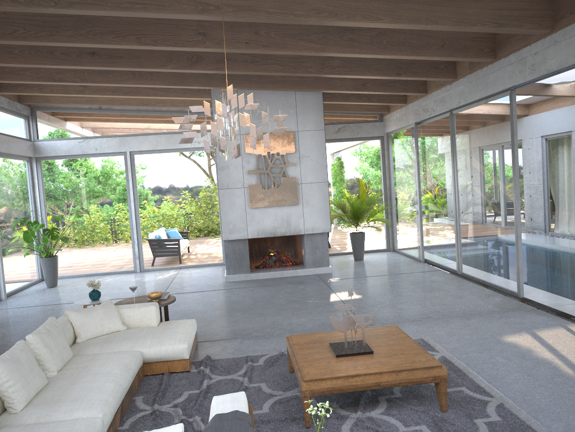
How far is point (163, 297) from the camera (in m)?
6.146
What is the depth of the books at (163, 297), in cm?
615.4
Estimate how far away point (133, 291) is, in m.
5.726
